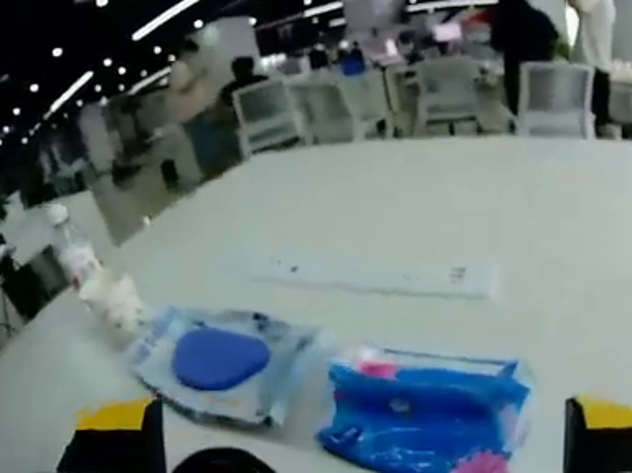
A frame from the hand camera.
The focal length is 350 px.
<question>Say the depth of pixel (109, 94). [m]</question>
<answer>Approx. 4.286 metres</answer>
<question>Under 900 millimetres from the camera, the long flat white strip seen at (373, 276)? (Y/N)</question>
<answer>Y</answer>
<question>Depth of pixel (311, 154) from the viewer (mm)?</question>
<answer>Approx. 949 millimetres</answer>
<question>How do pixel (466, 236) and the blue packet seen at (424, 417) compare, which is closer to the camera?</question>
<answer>The blue packet seen at (424, 417)</answer>
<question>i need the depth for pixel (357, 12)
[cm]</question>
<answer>Approx. 263.6 centimetres</answer>
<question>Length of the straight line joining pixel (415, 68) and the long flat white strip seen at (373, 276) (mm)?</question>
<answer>Approx. 2890 millimetres</answer>
